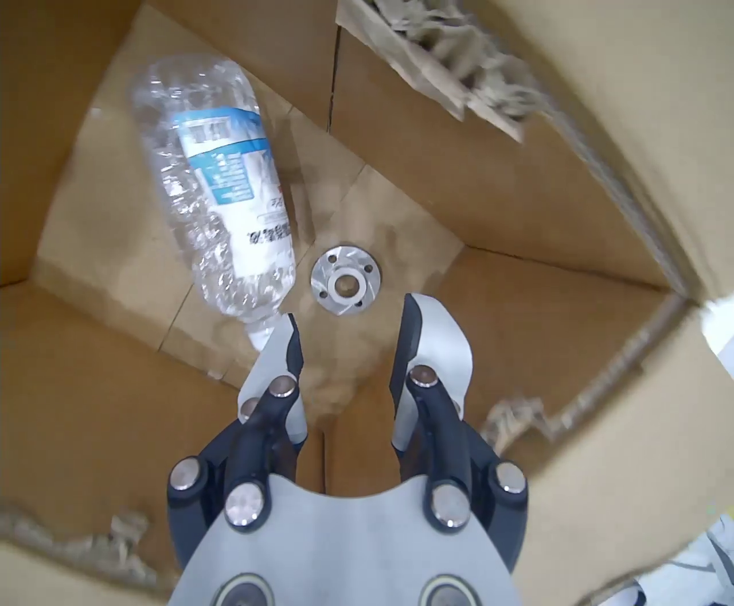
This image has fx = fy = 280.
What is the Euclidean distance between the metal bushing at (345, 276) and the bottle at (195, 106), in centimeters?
14.7 centimeters

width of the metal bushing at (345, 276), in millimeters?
58 millimeters

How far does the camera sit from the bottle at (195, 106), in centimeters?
14.4 centimeters

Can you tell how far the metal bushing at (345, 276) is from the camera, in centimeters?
23.4 centimeters

